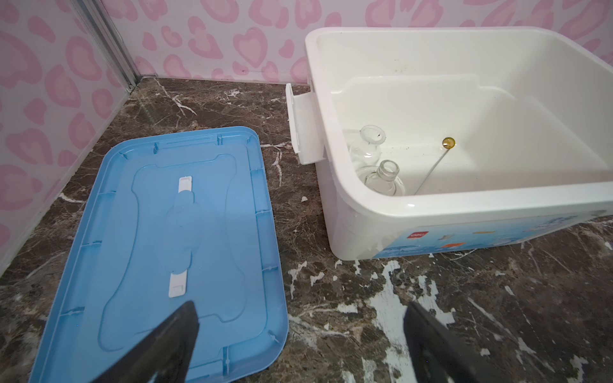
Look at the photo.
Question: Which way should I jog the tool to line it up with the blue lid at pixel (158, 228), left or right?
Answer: left

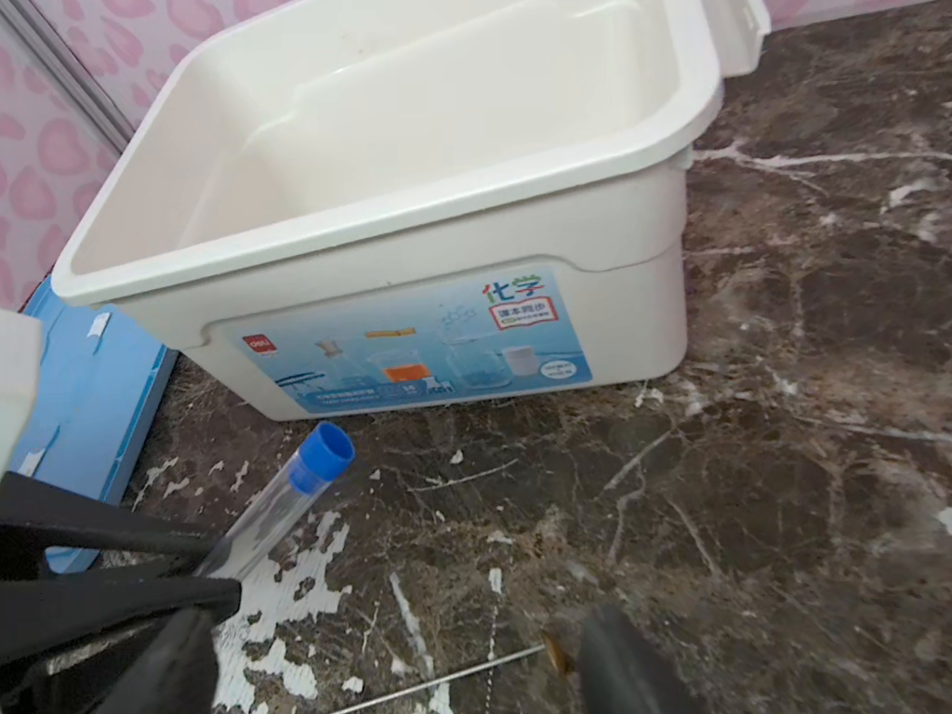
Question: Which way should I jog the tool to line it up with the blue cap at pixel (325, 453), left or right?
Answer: left

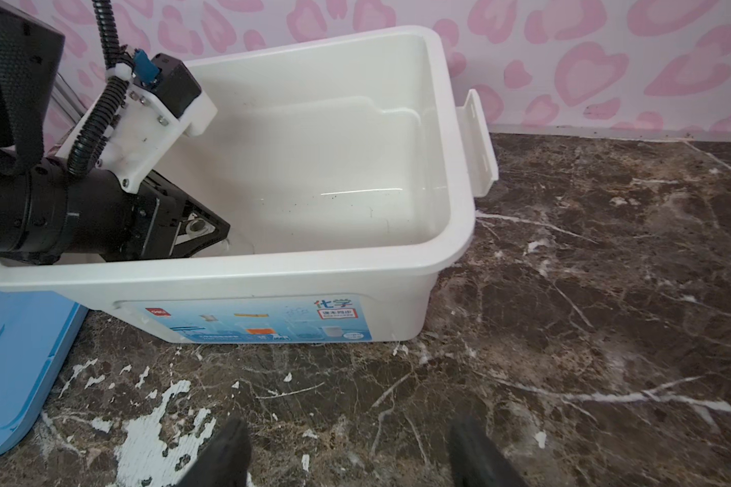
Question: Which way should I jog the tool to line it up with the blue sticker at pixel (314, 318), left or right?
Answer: left

